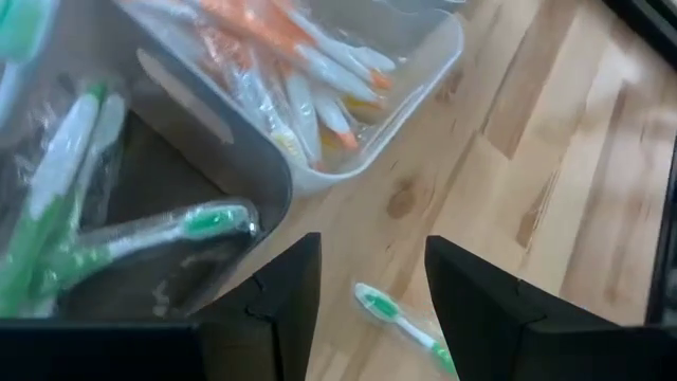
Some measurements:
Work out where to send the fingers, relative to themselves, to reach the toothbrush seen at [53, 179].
Left 0.141 m, up 0.009 m, forward 0.050 m
